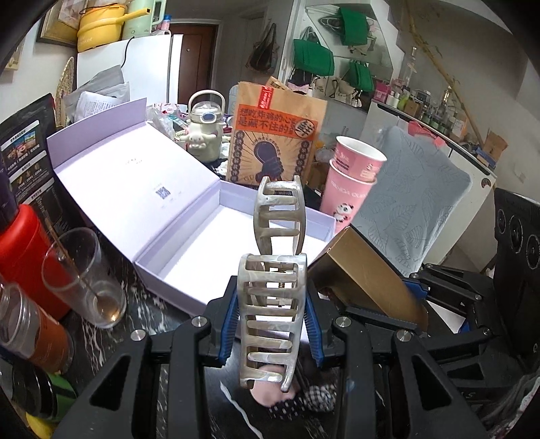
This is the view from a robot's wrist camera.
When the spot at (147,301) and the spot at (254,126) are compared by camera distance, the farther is the spot at (254,126).
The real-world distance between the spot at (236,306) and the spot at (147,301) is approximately twenty-one centimetres.
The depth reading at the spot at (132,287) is twenty-four centimetres.
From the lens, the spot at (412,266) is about seventy centimetres away.
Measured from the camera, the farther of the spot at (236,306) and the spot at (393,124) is the spot at (393,124).
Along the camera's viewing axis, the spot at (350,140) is thirty-three centimetres out.
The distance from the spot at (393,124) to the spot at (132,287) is one hundred seventy-seven centimetres.
